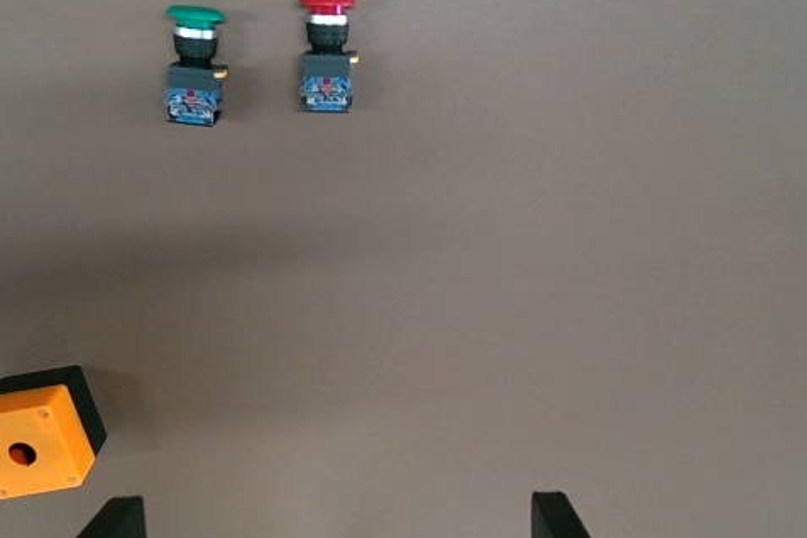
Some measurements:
How far away does the orange box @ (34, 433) sit from the point where this was shot?
A) 288 millimeters B) 507 millimeters
B
What lateral correction lines the TCP up with the orange box?
A) right: 258 millimeters B) left: 258 millimeters
B
Which ways, and how much each, should the gripper shift so its fingertips land on the red-capped button?
A) left: 28 millimeters, up: 203 millimeters, forward: 300 millimeters B) left: 28 millimeters, down: 203 millimeters, forward: 300 millimeters C) right: 28 millimeters, down: 203 millimeters, forward: 300 millimeters D) right: 28 millimeters, up: 203 millimeters, forward: 300 millimeters
A
